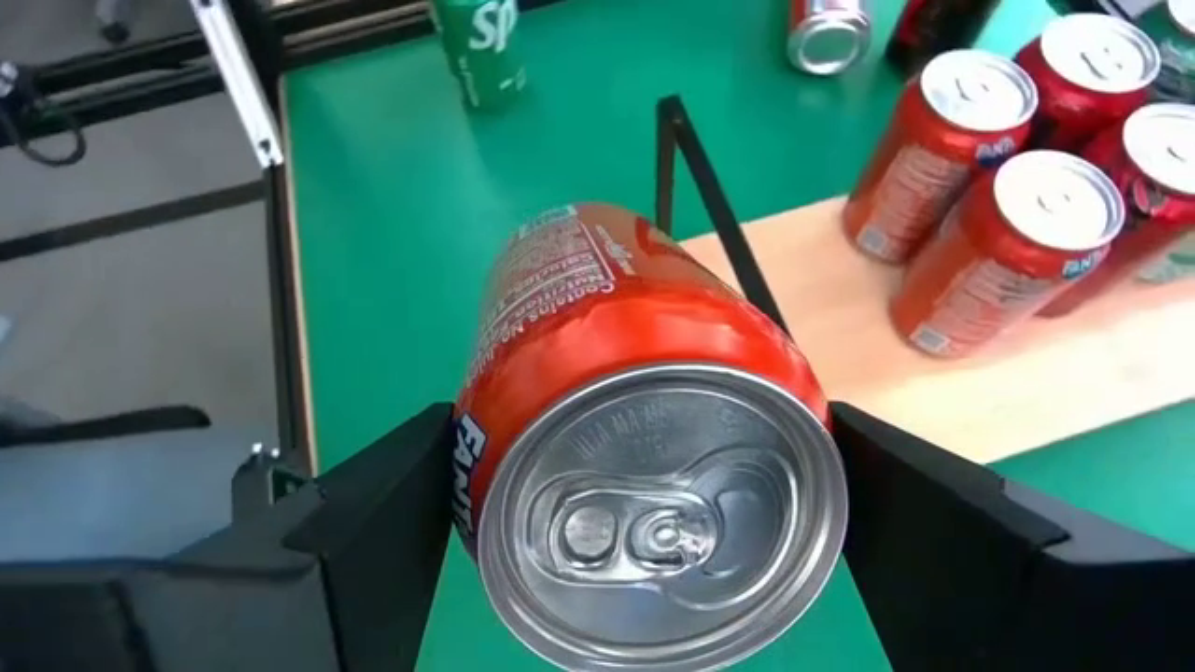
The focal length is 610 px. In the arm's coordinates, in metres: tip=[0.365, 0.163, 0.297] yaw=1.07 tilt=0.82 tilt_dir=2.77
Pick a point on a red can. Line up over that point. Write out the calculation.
Red can: pixel (643, 448)
Where the gripper would land: (651, 437)
Offset right in the image ≈ 0.000 m
Offset up in the image ≈ -0.008 m
Image right, in the arm's axes = (cos(yaw), sin(yaw)) = (cos(1.07), sin(1.07)) = (0.480, 0.877)
Image up, in the arm's axes = (-sin(yaw), cos(yaw)) = (-0.877, 0.480)
Move = offset right × image right + offset up × image up = 0.000 × (0.480, 0.877) + (-0.008) × (-0.877, 0.480) = (0.007, -0.004) m
Goal = tip + move = (0.365, 0.163) + (0.007, -0.004) = (0.372, 0.159) m
Distance to move = √(0.007² + (-0.004)²) = 0.008 m
Lined up to begin with (within 0.02 m)? 0.008 < 0.02, so yes
